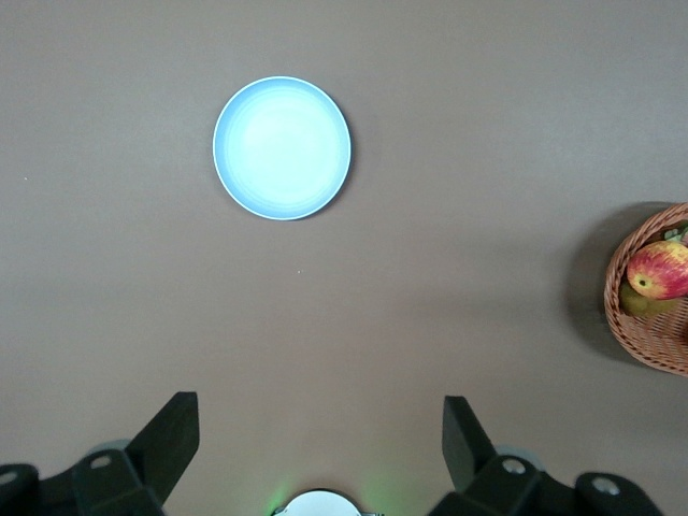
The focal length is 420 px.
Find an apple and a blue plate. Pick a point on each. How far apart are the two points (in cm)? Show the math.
Apple: at (659, 270), depth: about 50.5 cm
Blue plate: at (283, 147), depth: about 60.8 cm
Difference across the image: about 50.7 cm
Depth difference = 60.8 - 50.5 = 10.3 cm
Total distance = sqrt(difference across the image^2 + depth difference^2) = sqrt(50.7^2 + 10.3^2) = 51.7 cm
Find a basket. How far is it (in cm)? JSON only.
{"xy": [629, 321], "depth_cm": 59.7}
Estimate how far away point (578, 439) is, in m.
0.68
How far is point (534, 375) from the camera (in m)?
0.66
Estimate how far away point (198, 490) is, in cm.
73.9
